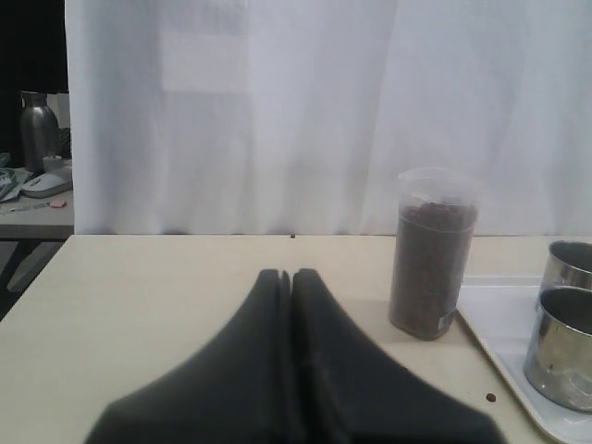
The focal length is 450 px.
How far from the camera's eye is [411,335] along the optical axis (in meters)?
0.483

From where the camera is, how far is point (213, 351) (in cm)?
7.6

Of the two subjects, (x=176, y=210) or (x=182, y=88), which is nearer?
(x=182, y=88)

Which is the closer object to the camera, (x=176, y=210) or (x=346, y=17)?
(x=346, y=17)

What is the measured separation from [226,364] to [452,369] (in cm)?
42.4

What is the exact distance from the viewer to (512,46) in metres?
0.614

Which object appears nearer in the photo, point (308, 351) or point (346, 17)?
point (308, 351)

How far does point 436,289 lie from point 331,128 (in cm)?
27.5

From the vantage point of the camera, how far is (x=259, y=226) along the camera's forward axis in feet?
2.247

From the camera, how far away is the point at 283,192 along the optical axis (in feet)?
2.190

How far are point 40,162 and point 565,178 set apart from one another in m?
0.955

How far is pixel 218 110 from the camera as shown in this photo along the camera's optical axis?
0.613 m

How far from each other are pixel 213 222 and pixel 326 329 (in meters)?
0.606

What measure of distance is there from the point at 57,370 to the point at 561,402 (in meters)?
0.444

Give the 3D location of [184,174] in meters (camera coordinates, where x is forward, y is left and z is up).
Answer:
(0.643, 0.155, 0.038)

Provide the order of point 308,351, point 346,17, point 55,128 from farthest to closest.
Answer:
point 55,128 > point 346,17 > point 308,351

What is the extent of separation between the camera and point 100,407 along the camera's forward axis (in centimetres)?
37.6

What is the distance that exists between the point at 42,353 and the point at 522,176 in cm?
66.0

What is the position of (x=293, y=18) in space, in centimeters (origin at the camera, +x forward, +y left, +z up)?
(57.8, 0.0, 23.0)

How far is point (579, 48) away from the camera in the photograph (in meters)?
0.623

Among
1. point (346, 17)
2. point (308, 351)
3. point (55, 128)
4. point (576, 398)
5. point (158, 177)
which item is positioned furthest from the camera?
point (55, 128)

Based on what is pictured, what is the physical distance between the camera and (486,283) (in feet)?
1.929

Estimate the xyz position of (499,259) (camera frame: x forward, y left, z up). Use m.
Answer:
(0.656, -0.293, -0.083)
